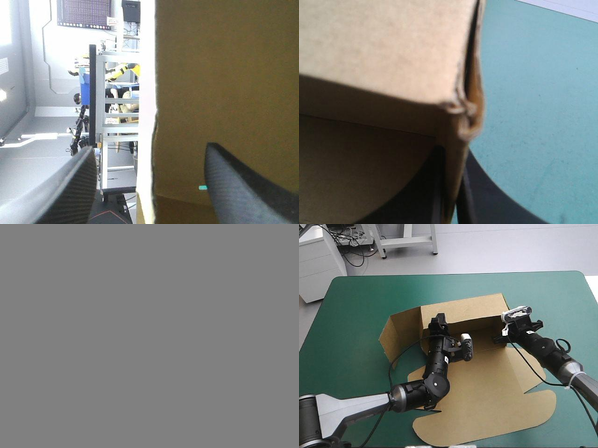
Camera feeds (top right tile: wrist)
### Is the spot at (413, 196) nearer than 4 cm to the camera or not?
no

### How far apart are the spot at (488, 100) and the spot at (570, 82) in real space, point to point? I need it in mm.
128 mm

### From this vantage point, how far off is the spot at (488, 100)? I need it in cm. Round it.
Roughly 29 cm.

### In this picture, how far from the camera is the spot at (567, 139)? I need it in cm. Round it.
That's 27 cm.

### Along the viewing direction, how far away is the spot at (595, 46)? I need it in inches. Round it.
The spot at (595, 46) sits about 15 in away.

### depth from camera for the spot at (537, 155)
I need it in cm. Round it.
About 26 cm.

